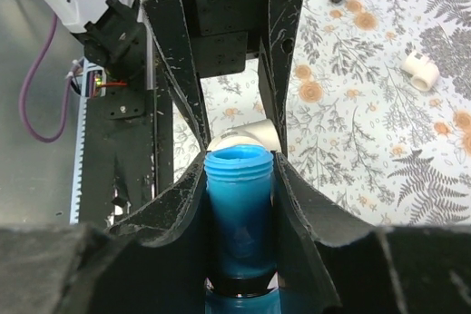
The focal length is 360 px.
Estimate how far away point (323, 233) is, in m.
0.069
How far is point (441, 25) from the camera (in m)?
0.632
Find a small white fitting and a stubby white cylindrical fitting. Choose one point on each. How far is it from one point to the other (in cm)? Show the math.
Small white fitting: pixel (425, 73), depth ≈ 55.6 cm
Stubby white cylindrical fitting: pixel (255, 133), depth ≈ 22.7 cm
Gap in the image plane ≈ 28.7 cm
Depth gap = 55.6 - 22.7 = 32.9 cm
Distance = √(gap in the image plane² + depth gap²) = √(28.7² + 32.9²) = 43.7 cm
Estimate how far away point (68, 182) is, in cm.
55.2
